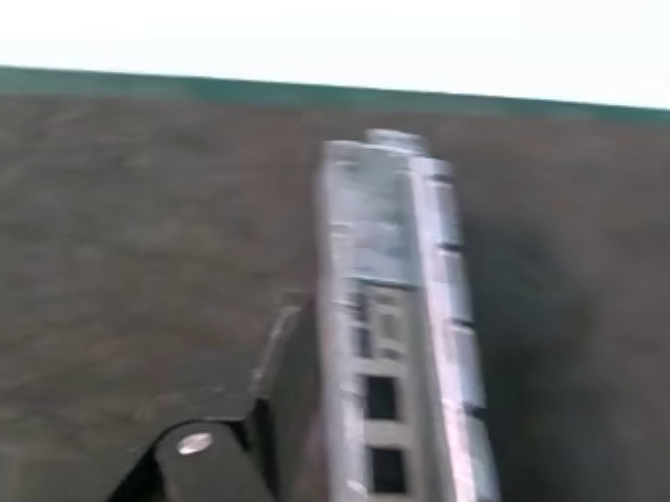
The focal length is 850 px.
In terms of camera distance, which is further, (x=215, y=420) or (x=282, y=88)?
(x=282, y=88)

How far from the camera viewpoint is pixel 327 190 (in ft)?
0.834

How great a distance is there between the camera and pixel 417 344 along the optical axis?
0.734 ft

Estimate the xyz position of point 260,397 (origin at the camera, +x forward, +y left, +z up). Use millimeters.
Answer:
(126, 10, -22)

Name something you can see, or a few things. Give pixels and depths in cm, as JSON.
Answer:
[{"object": "narrow silver metal channel strip", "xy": [403, 372], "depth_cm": 21.9}]

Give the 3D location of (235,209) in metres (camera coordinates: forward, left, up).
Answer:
(0.257, 0.028, 0.012)

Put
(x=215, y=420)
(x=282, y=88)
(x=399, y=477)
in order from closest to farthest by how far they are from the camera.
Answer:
(x=215, y=420), (x=399, y=477), (x=282, y=88)

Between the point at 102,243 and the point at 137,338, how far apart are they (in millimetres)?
30

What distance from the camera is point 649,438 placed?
256 mm

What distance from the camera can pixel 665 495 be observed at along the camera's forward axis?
246 mm

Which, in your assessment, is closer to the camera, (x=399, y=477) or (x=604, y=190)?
(x=399, y=477)

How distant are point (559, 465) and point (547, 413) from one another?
0.017 metres

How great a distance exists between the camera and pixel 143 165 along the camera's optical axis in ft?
0.845

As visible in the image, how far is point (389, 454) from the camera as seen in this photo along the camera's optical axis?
0.696ft

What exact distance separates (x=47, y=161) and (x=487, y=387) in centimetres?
13.9

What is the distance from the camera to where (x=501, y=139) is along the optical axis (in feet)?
1.014

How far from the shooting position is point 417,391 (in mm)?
216

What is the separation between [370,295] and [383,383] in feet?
0.082
